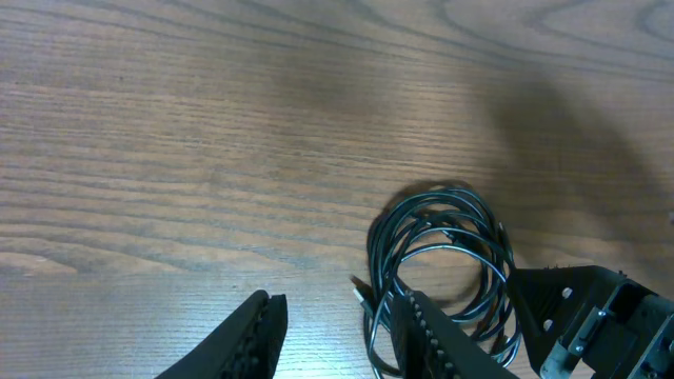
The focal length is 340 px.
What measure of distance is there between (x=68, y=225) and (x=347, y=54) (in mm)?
265

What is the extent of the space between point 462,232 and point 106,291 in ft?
0.94

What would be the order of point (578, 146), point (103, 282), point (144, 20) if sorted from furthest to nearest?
point (578, 146)
point (144, 20)
point (103, 282)

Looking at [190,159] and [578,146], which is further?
[578,146]

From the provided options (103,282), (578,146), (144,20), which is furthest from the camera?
(578,146)

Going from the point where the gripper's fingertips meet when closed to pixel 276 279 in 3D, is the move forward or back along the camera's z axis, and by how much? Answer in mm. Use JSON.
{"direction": "forward", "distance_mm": 183}

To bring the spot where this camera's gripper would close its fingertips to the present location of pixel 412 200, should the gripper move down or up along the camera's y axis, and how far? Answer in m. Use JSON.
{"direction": "up", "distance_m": 0.025}

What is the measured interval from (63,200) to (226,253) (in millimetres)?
128

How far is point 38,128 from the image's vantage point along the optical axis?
0.849 feet

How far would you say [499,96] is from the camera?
334 millimetres

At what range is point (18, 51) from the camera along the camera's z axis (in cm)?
26.2

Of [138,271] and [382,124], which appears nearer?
[138,271]

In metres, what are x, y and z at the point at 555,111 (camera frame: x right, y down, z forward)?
(0.219, -0.080, 0.344)

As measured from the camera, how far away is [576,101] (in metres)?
0.35

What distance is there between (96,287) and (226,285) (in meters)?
0.10

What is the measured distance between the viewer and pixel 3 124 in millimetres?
255

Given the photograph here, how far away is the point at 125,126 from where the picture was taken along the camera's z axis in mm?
270

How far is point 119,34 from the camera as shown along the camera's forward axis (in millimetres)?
277

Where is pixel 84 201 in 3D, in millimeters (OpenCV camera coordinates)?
(-195, 9, 259)

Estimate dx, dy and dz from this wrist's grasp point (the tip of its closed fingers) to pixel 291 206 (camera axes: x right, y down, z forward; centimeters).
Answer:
(-4.0, -2.0, 19.2)

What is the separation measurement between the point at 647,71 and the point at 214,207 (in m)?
0.47

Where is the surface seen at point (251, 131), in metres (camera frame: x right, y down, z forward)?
(-0.075, -0.050, 0.288)

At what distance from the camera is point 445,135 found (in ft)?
1.05

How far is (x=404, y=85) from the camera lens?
317 mm

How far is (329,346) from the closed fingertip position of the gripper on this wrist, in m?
0.21

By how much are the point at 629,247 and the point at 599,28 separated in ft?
0.77
